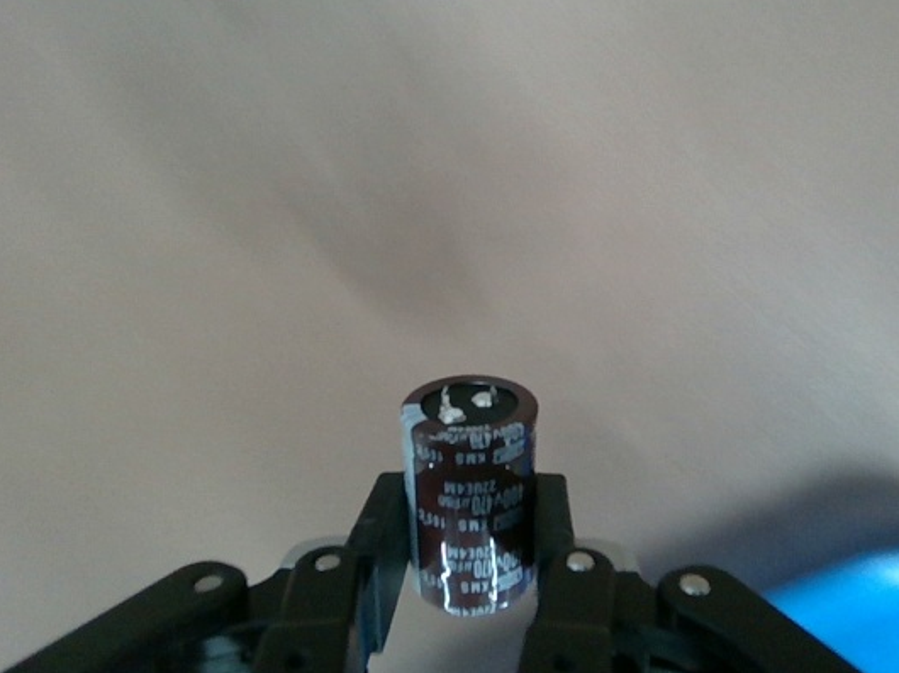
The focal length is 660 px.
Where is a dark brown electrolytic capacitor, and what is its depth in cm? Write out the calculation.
Pixel: (469, 494)
Endpoints: (469, 377), (469, 614)
Size in pixels = 614 - 377 = 237 px
Real size ≈ 5.2 cm
Depth = focal length * real size / size in pixels = 660 * 5.2 / 237 = 14.5 cm
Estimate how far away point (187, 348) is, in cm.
26.1
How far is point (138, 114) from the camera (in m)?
0.238
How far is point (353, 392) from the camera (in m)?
0.256
